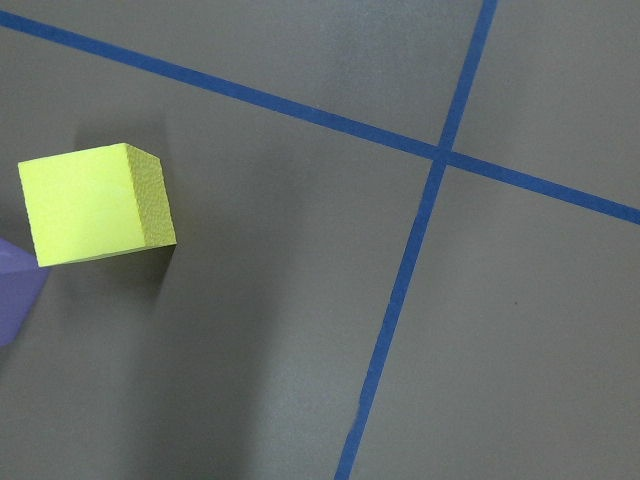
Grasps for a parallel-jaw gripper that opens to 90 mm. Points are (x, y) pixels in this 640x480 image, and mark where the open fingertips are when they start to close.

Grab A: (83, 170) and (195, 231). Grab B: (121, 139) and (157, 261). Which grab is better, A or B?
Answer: B

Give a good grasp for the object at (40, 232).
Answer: [[92, 136], [115, 279]]

